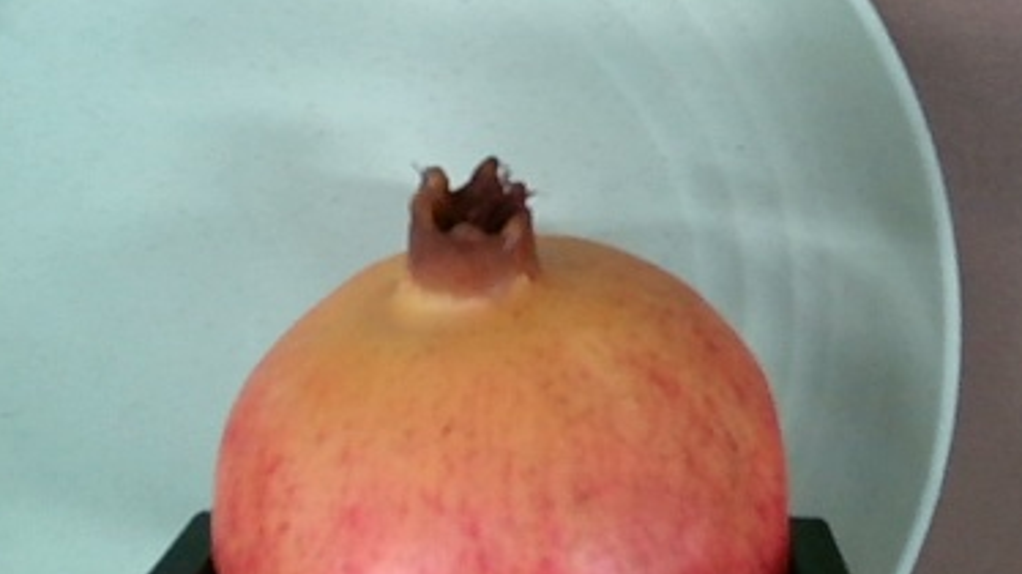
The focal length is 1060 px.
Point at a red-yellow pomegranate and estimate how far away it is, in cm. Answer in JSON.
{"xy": [501, 509], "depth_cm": 10.9}
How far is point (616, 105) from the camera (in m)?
0.186
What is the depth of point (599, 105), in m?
0.186
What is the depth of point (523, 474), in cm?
11.0
